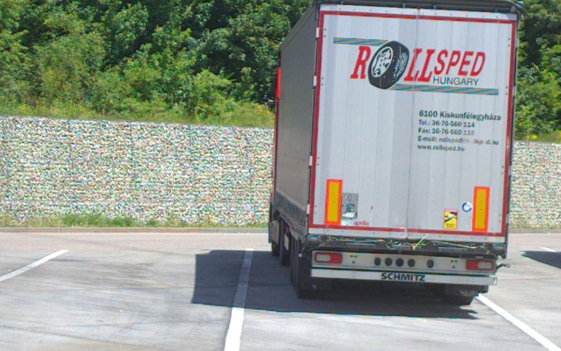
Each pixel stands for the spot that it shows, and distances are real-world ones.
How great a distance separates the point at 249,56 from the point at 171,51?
3.27 m

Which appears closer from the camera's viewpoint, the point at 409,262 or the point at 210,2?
the point at 409,262

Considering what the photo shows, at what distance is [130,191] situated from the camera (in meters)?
52.6

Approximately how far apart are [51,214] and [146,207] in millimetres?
2993

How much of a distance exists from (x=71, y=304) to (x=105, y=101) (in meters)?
29.8

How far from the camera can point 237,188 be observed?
55148mm

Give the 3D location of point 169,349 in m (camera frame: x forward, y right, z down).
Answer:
(21.28, -1.11, 1.73)

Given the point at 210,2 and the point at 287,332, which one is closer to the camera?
the point at 287,332

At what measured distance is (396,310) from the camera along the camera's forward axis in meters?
27.6

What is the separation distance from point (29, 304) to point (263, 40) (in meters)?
34.1

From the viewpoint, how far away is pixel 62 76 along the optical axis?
54015 mm

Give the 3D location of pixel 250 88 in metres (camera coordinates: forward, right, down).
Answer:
(59.72, -0.84, -2.42)

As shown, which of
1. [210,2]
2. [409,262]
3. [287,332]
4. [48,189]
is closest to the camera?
[287,332]

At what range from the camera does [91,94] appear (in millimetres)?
54296

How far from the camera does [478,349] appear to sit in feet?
74.5

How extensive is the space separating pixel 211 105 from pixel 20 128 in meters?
9.01

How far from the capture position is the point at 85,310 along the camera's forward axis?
2542 centimetres

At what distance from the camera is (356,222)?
26.7 meters

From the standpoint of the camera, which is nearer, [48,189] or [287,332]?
[287,332]

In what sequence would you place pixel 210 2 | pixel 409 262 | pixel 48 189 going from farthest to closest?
pixel 210 2 → pixel 48 189 → pixel 409 262

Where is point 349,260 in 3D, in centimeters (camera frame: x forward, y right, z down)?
(2692, 87, 107)

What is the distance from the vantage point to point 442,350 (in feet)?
73.3

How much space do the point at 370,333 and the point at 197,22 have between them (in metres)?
35.6
